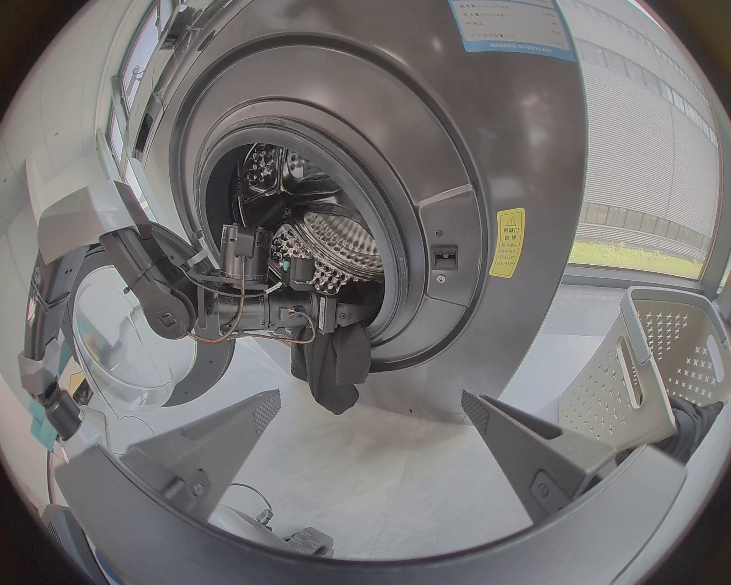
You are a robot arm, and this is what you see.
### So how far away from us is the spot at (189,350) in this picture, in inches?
roughly 12.5 inches

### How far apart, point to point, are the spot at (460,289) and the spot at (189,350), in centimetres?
roughly 49.2 centimetres

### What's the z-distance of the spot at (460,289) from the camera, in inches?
roughly 6.5 inches

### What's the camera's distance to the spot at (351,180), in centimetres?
roughly 13.2 centimetres

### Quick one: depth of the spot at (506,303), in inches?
roughly 5.8 inches

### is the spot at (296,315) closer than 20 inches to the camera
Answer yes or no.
yes

